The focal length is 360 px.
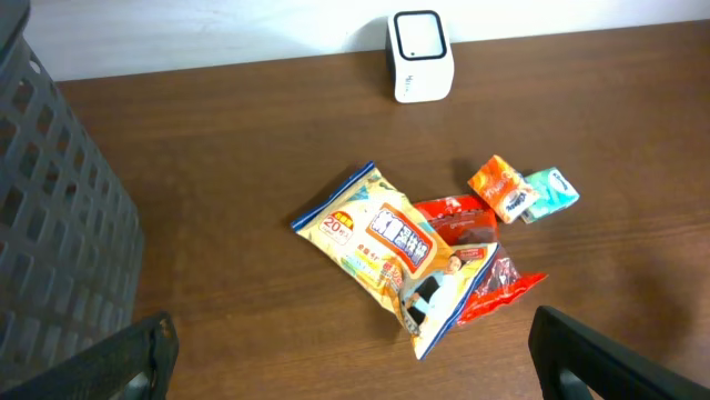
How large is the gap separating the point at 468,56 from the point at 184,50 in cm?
48.7

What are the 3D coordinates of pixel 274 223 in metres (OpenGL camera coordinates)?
(-0.104, -0.029, -0.460)

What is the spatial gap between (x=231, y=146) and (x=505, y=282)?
40.3cm

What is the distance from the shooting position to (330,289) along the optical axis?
1.372ft

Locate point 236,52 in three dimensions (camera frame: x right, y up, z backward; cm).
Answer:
(-20.2, 25.0, -60.6)

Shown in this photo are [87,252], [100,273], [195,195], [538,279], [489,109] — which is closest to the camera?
[87,252]

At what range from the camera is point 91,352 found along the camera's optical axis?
0.069m

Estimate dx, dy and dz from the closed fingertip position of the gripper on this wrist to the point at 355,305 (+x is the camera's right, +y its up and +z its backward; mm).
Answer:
(0, -84, -315)

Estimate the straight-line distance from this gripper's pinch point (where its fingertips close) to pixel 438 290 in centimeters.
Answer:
26.5

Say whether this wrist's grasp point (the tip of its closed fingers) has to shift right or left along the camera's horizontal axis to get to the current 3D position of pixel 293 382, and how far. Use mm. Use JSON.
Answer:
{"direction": "left", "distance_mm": 63}

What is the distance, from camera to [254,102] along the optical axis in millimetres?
569

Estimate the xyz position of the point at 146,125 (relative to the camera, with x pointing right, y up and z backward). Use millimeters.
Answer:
(-315, 114, -539)

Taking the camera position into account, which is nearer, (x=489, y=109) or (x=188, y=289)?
(x=188, y=289)

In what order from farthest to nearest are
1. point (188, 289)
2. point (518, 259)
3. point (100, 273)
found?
point (518, 259) → point (188, 289) → point (100, 273)

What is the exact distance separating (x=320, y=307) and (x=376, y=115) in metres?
0.306

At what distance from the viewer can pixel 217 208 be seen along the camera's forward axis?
1.540 ft

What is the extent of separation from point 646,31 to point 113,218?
948 millimetres

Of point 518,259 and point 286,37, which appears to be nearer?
point 518,259

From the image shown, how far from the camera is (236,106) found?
1.849ft

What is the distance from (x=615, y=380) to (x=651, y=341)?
452 mm

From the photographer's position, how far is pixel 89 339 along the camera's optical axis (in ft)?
0.959

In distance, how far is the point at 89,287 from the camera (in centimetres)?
29.7

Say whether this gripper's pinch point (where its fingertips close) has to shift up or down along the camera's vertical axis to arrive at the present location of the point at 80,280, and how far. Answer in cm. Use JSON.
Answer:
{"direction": "down", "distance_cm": 3.0}

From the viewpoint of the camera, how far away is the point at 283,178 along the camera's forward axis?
19.54 inches

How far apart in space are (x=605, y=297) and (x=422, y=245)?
23.9cm

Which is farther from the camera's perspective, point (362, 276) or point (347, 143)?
point (347, 143)

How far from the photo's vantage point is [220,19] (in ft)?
1.811
